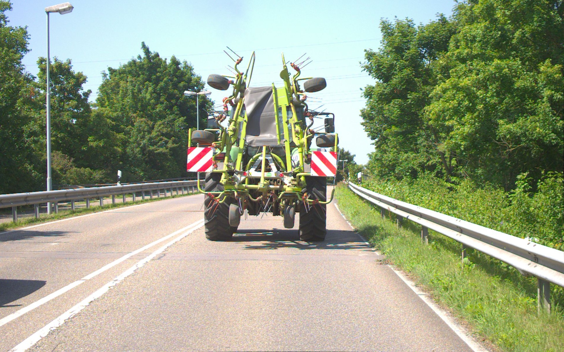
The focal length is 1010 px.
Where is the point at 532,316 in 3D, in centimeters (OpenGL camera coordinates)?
(230, -130, -918)

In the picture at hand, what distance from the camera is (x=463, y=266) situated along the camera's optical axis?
13191 millimetres

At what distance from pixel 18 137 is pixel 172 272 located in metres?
28.9

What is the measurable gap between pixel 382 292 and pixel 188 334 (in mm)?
3364

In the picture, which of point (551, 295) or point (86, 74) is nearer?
point (551, 295)

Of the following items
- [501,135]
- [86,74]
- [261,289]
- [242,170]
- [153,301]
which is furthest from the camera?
[86,74]

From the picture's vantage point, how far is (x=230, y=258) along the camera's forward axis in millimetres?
15414

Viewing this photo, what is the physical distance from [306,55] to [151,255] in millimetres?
4563

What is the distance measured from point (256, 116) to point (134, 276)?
4316 millimetres

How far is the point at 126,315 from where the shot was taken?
32.5 feet

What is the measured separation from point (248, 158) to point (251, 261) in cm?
388

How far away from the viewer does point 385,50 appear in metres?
43.5

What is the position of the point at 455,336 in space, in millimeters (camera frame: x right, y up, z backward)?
(1506, -1397, -8634)

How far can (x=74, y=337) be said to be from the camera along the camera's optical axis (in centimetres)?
859

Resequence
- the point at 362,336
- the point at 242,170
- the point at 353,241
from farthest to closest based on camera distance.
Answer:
the point at 353,241 > the point at 242,170 > the point at 362,336

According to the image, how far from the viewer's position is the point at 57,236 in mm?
19754

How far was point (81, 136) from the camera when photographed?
64.3m

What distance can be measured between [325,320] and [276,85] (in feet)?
24.7

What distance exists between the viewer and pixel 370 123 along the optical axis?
6884 centimetres

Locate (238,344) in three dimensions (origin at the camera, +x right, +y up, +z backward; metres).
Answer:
(-0.34, -1.41, -8.29)

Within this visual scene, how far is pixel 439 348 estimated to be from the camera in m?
8.05

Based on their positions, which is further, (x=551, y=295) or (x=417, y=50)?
(x=417, y=50)

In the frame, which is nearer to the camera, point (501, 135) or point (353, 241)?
point (353, 241)
